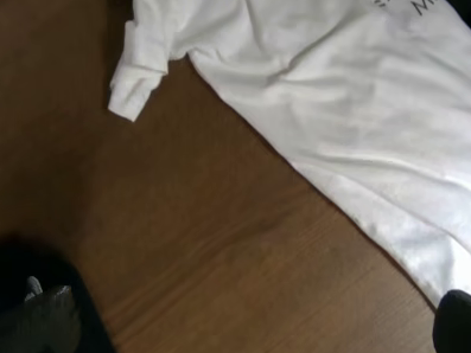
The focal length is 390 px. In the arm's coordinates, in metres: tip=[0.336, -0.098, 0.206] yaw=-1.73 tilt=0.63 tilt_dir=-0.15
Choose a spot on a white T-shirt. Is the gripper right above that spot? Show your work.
White T-shirt: at (377, 111)
Where the gripper would land: (258, 265)
Offset right in the image: about 0.093 m
Offset up in the image: about 0.118 m
Image right, in the arm's axes = (cos(yaw), sin(yaw)) = (cos(-1.73), sin(-1.73)) = (-0.159, -0.987)
Image up, in the arm's axes = (-sin(yaw), cos(yaw)) = (0.987, -0.159)
Move = offset right * image right + offset up * image up = 0.093 * (-0.159, -0.987) + 0.118 * (0.987, -0.159) = (0.102, -0.111) m
Target = tip + move = (0.336, -0.098) + (0.102, -0.111) = (0.438, -0.209) m
Length of the move = sqrt(0.102^2 + (-0.111)^2) = 0.151 m
Lined up (within 0.02 m)? 0.151 >= 0.02, so no
